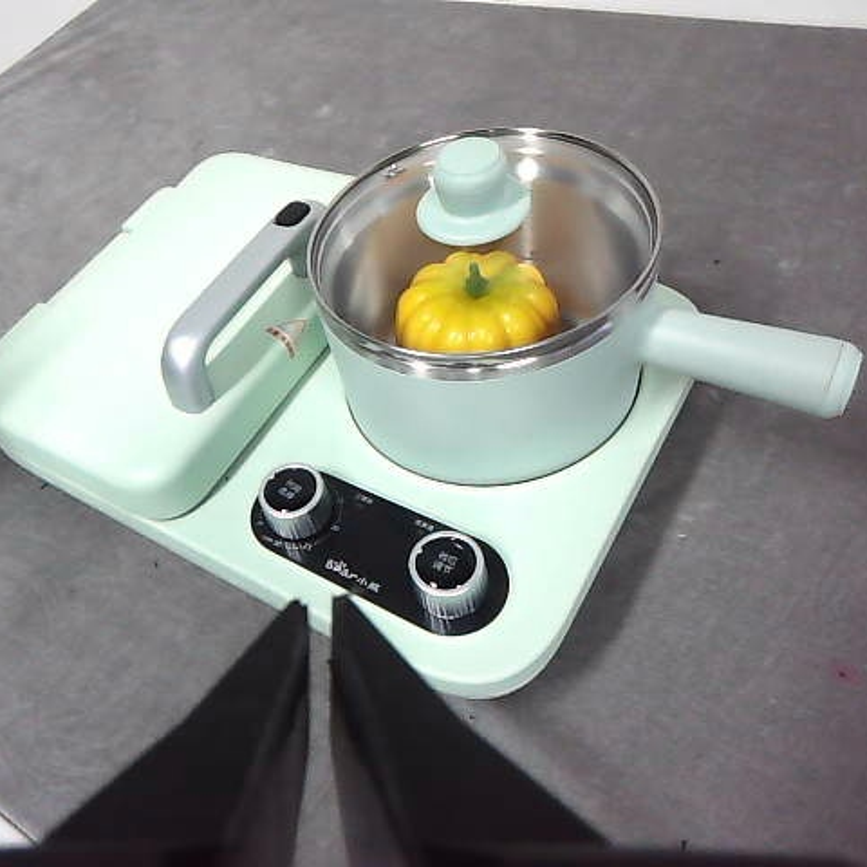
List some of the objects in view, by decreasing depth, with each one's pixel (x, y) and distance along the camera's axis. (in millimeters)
- yellow pumpkin: [468, 300]; 401 mm
- glass pot lid: [591, 224]; 383 mm
- mint green pot: [593, 224]; 382 mm

